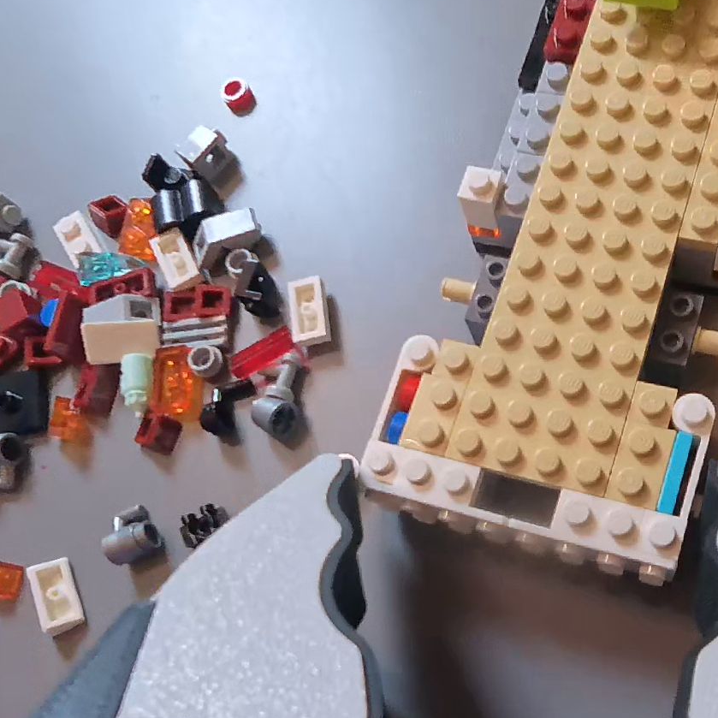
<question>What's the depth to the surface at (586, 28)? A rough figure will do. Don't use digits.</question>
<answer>seven inches</answer>
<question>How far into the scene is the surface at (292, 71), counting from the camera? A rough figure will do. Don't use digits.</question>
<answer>nine inches</answer>
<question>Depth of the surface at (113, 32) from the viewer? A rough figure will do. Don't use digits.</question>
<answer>ten inches</answer>
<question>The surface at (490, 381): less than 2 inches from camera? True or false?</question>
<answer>false</answer>
